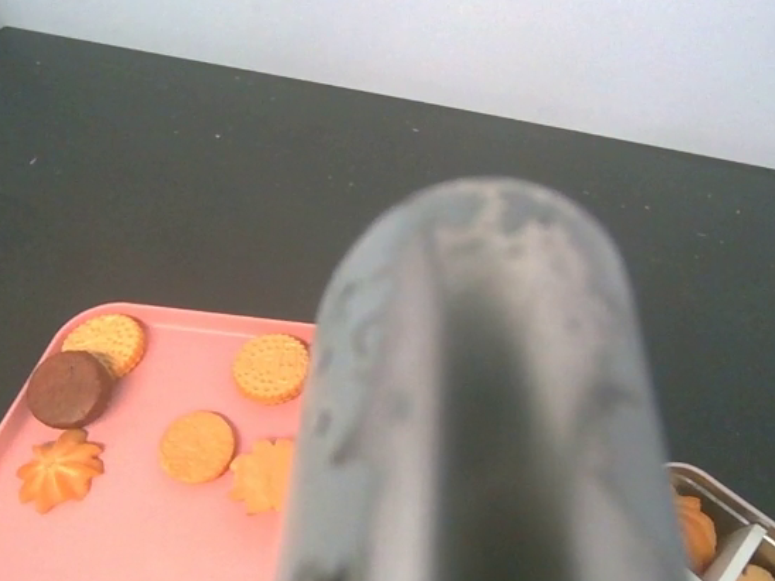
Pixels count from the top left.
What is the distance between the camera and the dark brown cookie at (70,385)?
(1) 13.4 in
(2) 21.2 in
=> 1
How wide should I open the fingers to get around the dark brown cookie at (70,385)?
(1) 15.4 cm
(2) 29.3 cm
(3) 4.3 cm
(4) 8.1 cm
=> 3
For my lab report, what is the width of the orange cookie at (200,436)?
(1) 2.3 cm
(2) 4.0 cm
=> 2
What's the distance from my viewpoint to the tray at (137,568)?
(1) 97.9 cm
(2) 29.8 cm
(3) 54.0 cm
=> 2
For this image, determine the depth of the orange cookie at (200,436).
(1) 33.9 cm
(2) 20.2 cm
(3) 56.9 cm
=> 1
